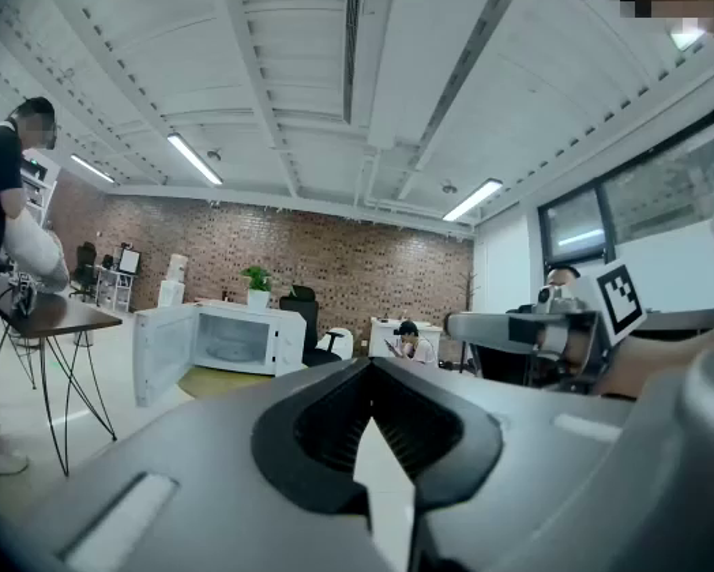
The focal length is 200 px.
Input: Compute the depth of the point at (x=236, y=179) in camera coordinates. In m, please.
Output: 3.446 m.
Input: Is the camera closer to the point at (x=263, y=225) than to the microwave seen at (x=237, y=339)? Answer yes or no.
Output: No.
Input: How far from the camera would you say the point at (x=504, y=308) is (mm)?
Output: 2763 mm.
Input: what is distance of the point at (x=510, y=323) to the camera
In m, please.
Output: 0.149 m.
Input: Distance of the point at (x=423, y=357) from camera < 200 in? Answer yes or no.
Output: Yes.
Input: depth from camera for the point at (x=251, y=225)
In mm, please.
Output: 3500 mm.
